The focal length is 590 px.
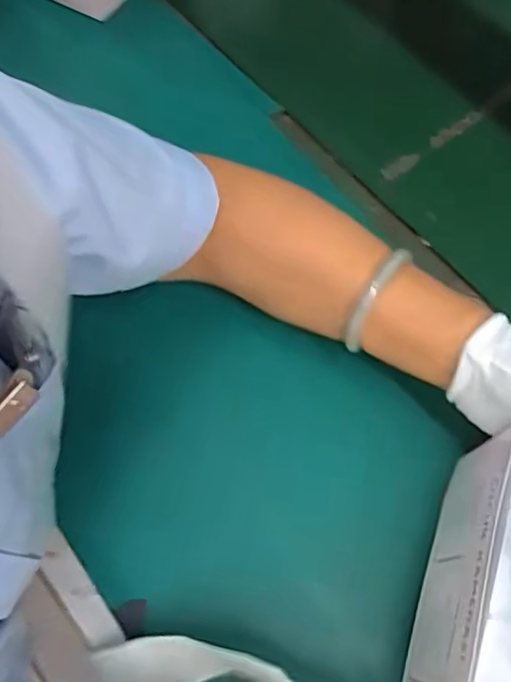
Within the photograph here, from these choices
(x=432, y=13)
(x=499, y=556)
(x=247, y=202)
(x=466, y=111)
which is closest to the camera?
(x=499, y=556)

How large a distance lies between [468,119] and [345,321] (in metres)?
0.291

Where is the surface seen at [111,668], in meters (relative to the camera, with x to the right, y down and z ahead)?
(-0.074, 0.174, 0.345)

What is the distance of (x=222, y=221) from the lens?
352 mm

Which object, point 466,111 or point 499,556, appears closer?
point 499,556

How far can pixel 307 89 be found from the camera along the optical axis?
0.595 meters

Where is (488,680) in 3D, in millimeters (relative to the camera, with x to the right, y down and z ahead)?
(102, 145, 256)

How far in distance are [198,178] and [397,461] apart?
0.756 ft

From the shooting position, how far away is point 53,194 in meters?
0.260

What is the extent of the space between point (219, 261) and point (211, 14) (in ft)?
1.297

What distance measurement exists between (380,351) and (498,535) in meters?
0.122

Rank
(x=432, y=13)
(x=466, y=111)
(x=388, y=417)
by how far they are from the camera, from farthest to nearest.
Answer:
(x=432, y=13) > (x=466, y=111) > (x=388, y=417)

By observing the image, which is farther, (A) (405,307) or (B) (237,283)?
(B) (237,283)

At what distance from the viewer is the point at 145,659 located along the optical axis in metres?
0.337

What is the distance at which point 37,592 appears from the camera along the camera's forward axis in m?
0.373

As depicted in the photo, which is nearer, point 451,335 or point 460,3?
point 451,335

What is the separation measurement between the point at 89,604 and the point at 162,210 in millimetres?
233

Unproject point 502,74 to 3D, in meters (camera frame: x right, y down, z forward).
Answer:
(0.245, -0.265, 0.540)

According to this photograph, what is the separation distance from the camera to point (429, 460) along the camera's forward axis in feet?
1.319

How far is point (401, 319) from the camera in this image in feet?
1.087

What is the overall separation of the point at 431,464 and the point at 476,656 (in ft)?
0.496

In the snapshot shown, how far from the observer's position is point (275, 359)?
424 mm

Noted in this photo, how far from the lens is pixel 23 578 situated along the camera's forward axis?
0.341 metres
